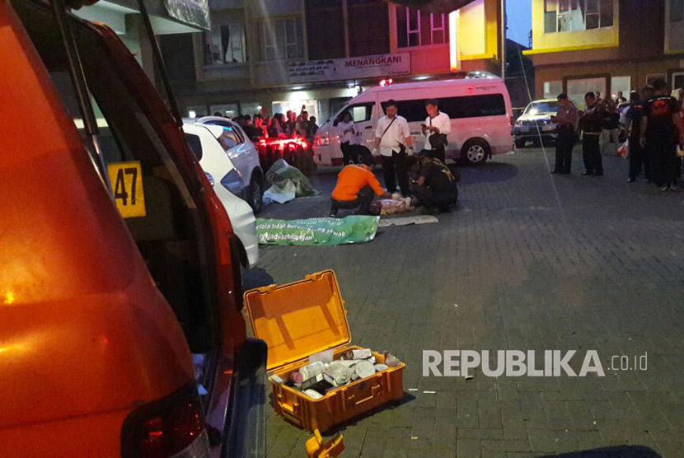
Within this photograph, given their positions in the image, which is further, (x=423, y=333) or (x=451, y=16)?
(x=451, y=16)

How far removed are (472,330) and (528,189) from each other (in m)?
8.45

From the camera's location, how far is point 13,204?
1359mm

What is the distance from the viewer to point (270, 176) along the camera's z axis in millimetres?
13883

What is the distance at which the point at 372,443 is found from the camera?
11.7 ft

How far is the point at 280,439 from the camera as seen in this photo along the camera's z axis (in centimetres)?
368

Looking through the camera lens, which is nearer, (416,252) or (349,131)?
(416,252)

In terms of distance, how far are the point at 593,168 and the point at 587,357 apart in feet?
36.1

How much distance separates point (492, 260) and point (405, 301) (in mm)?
1765

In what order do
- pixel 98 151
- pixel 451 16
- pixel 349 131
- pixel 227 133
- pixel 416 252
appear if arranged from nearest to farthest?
pixel 98 151 → pixel 416 252 → pixel 227 133 → pixel 349 131 → pixel 451 16

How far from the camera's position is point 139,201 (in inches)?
88.8

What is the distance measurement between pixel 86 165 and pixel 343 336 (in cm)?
296

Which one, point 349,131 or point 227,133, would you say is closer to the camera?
point 227,133

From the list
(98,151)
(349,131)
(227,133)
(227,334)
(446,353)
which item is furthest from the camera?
(349,131)

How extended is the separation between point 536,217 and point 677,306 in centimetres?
453

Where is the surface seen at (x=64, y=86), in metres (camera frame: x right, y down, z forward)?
(-1.20, -0.61, 2.88)

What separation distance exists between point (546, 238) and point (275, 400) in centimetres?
536

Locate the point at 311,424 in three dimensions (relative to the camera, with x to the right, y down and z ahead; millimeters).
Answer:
(-164, 1069, 3652)

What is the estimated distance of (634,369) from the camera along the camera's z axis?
4316 mm

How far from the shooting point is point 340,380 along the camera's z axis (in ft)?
12.6

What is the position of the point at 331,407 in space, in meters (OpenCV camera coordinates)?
(-0.06, 0.98, 3.67)

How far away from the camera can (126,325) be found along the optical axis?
1.35 metres

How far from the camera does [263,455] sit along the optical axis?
87.6 inches
